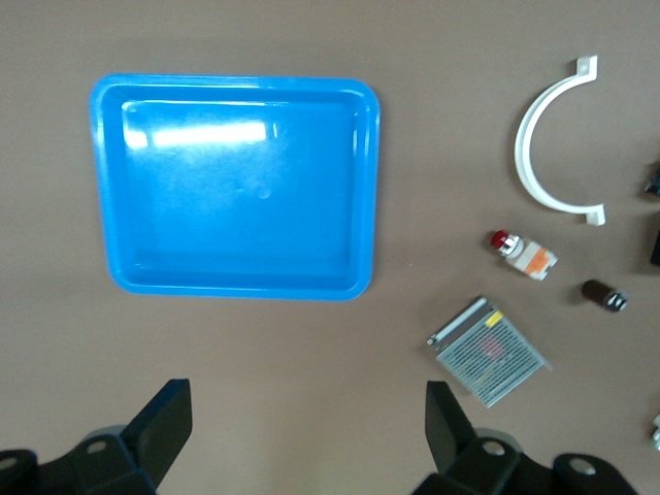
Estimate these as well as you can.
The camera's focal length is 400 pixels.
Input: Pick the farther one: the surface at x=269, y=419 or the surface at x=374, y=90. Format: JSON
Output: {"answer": "surface at x=269, y=419"}
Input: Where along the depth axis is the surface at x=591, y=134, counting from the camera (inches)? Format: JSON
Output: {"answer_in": 19.3}
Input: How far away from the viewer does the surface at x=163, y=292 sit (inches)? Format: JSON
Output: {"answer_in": 20.2}
